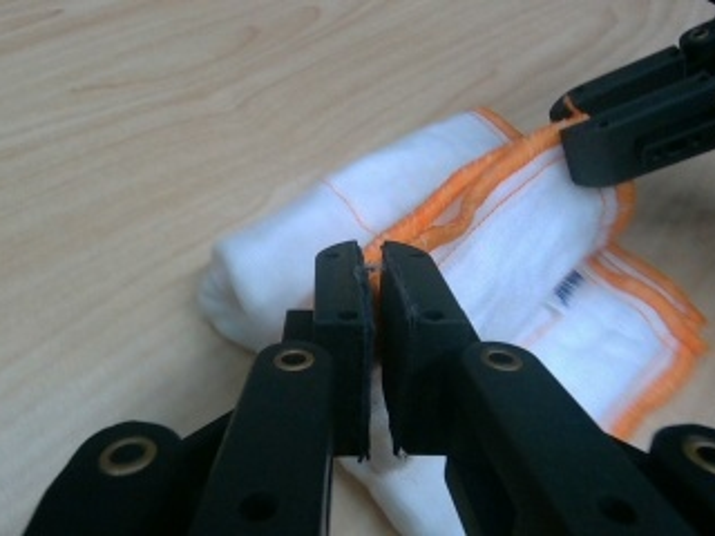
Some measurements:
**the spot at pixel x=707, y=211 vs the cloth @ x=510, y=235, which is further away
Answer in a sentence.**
From the camera's viewpoint, the farther of the spot at pixel x=707, y=211 and the cloth @ x=510, y=235 is the spot at pixel x=707, y=211.

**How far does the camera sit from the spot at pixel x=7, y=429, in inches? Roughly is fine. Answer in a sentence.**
In this image, the depth of the spot at pixel x=7, y=429 is roughly 5 inches.

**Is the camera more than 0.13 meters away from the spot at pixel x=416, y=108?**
yes

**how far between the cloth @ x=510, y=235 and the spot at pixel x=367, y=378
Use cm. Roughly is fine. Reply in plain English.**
Straight-line distance, the cloth @ x=510, y=235 to the spot at pixel x=367, y=378: 8 centimeters.

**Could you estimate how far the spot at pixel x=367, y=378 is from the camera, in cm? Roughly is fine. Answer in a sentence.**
The z-distance from the camera to the spot at pixel x=367, y=378 is 8 centimeters.

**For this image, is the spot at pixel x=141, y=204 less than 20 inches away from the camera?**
yes

